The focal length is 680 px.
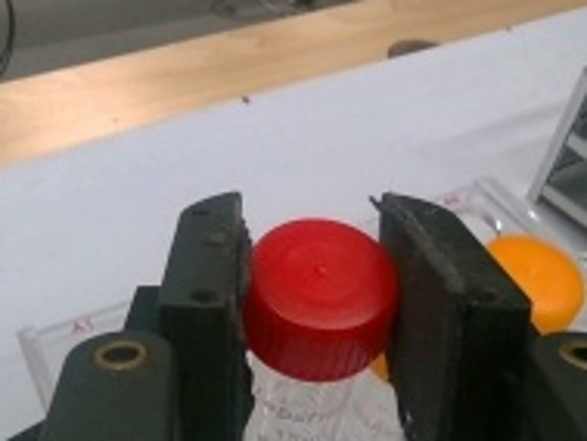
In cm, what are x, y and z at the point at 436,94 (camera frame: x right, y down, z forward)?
(8.1, -7.2, 39.7)

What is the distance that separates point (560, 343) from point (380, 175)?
26.5 cm

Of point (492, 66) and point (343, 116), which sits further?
point (492, 66)

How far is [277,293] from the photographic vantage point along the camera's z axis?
94mm

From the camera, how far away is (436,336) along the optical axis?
8.3 cm

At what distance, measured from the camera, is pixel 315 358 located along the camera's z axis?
0.301ft

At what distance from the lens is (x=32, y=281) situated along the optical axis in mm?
268

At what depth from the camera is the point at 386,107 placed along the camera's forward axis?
38.3 cm

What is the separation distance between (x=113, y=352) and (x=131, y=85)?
0.36 metres

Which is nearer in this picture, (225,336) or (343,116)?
(225,336)

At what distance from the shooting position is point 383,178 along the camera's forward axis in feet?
1.11

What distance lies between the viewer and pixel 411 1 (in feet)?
1.73

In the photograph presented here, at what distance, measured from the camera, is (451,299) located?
0.08m

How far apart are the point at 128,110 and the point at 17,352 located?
18.8cm

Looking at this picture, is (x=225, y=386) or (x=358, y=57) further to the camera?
(x=358, y=57)

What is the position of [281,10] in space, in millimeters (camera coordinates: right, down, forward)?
(-39, -588, 1916)

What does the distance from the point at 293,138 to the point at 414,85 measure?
0.301ft
